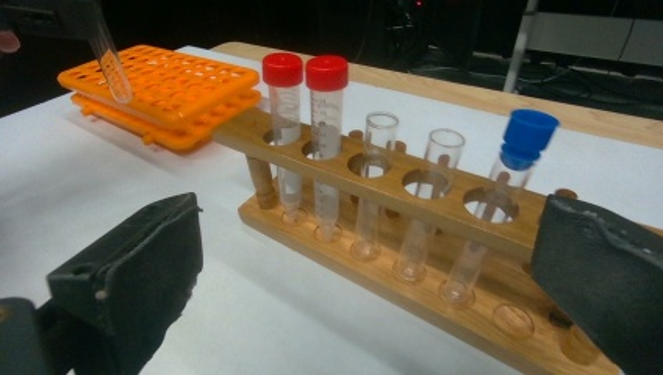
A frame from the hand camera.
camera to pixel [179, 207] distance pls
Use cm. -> approximately 7.7 cm
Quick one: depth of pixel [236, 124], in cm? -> approximately 21.7 cm
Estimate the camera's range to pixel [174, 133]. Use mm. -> approximately 339 mm
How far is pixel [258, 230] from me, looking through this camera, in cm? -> approximately 26.0 cm
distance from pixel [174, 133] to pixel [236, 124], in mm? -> approximately 156 mm
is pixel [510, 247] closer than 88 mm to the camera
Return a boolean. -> false
